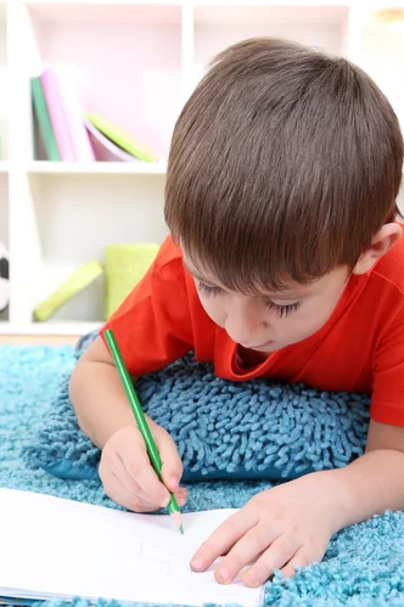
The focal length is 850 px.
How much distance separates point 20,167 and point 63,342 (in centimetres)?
45

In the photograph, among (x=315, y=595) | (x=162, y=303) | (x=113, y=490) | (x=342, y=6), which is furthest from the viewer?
(x=342, y=6)

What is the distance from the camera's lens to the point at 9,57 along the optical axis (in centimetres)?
207

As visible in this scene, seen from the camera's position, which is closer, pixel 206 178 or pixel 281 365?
pixel 206 178

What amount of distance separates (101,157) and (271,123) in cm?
162

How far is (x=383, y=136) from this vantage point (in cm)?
68

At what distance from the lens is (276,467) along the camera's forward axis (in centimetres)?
87

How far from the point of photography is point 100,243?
236 centimetres

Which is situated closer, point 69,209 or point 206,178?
point 206,178

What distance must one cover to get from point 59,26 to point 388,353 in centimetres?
175

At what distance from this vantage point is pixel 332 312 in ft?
2.60

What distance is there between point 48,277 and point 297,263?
5.91 feet

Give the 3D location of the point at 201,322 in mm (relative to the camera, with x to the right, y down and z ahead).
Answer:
(-1, 21, 901)

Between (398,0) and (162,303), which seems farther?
(398,0)

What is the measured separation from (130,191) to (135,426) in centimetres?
160

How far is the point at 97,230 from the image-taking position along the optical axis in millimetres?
2357

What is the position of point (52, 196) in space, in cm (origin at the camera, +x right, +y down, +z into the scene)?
(-41, -30, 234)

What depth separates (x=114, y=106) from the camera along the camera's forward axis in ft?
7.58

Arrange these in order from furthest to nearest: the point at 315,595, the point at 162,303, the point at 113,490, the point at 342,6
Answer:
the point at 342,6, the point at 162,303, the point at 113,490, the point at 315,595

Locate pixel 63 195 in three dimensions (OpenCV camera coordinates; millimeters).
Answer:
(-382, -300, 2340)

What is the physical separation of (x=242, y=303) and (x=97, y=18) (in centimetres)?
179

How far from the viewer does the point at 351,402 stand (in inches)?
36.5

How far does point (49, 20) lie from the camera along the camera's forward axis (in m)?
2.26
